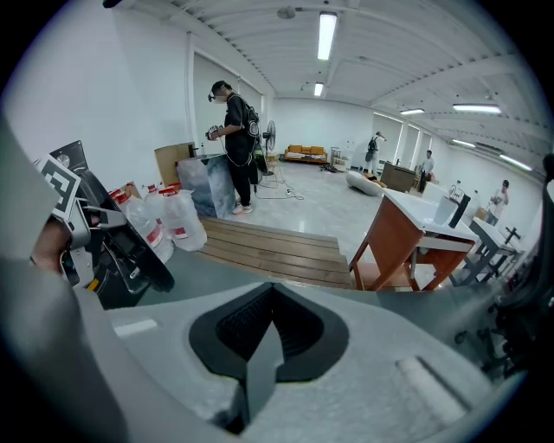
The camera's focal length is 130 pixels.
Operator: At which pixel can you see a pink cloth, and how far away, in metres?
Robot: No pink cloth in view.
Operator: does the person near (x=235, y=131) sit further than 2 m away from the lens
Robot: No.
